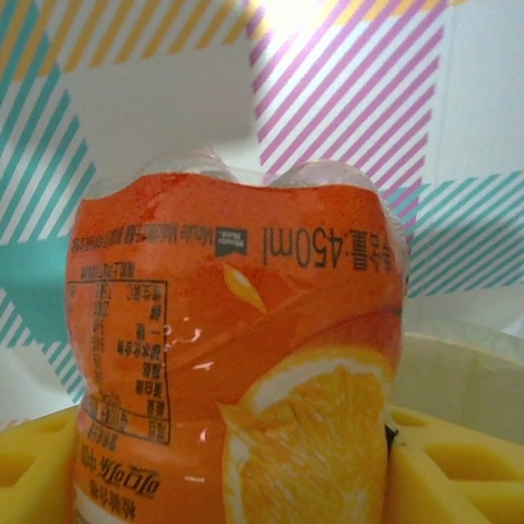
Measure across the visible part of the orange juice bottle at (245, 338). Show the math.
True size: about 5.6 cm
Opposite edges: (71, 338), (400, 338)
Size in the image = 400 - 71 = 329 px
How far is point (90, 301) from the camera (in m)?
0.07
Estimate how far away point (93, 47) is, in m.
0.19
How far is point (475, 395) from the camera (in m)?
0.21
